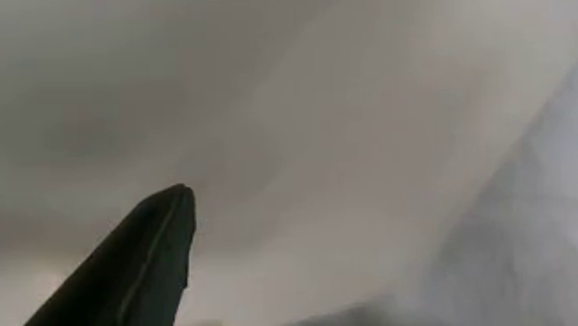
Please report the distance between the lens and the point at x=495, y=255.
66.6 centimeters
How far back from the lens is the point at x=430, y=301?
68.8 centimeters
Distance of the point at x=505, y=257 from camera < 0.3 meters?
No
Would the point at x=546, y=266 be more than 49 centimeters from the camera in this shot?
Yes
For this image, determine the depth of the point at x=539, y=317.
63.1 centimeters
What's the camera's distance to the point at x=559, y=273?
63.1 centimeters
